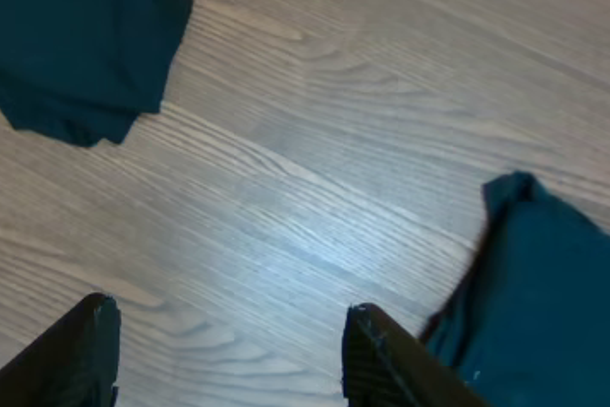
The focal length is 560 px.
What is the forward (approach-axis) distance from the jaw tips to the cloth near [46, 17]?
About 15.7 inches.
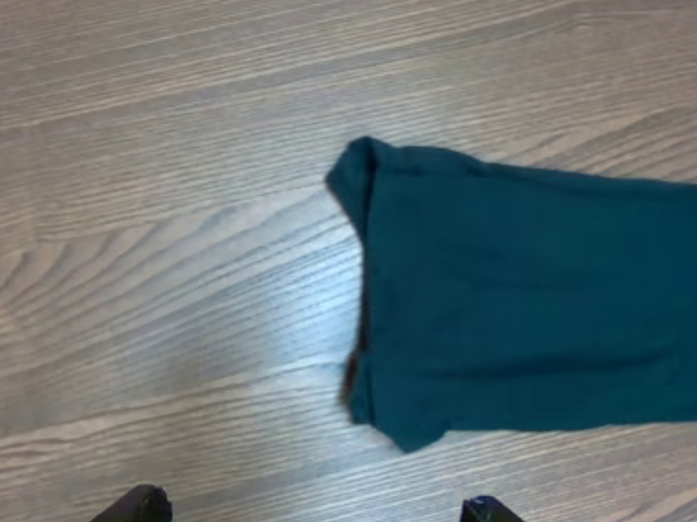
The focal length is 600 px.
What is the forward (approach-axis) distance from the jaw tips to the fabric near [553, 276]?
About 13.5 inches.
